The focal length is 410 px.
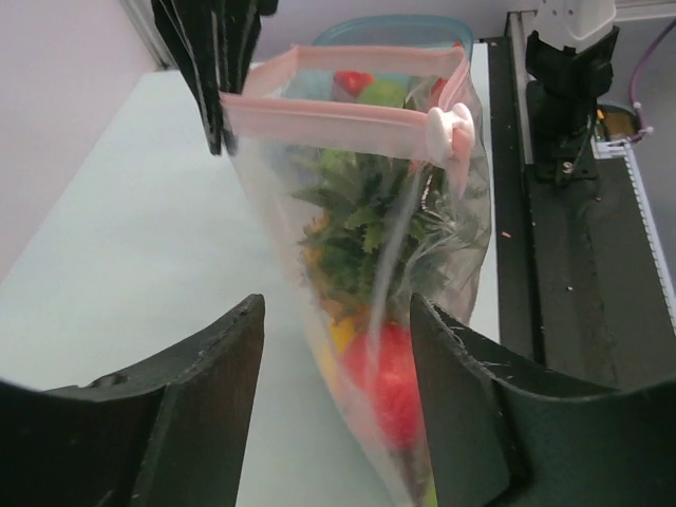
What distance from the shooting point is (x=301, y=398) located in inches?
16.83

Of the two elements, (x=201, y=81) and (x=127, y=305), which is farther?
(x=127, y=305)

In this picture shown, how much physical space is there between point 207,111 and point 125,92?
0.811 m

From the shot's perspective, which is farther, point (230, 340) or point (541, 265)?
point (541, 265)

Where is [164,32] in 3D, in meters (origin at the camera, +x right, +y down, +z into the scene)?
(-0.087, -0.110, 0.201)

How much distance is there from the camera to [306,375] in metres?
0.440

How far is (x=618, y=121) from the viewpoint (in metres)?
0.550

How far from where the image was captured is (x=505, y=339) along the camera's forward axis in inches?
16.77

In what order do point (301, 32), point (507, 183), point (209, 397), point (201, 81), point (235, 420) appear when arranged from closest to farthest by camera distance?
1. point (209, 397)
2. point (235, 420)
3. point (201, 81)
4. point (507, 183)
5. point (301, 32)

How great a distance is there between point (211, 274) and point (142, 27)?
654mm

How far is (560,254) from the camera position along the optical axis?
18.12 inches

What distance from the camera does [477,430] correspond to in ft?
0.258

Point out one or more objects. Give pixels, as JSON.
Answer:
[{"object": "white slider", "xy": [454, 126]}, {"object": "pink zipper", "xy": [338, 117]}]

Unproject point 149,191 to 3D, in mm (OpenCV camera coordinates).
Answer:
(-311, -105, 665)

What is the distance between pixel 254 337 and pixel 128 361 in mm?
441

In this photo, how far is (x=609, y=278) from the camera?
1.418 ft

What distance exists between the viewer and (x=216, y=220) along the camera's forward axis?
599mm

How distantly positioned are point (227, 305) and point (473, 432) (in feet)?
1.515
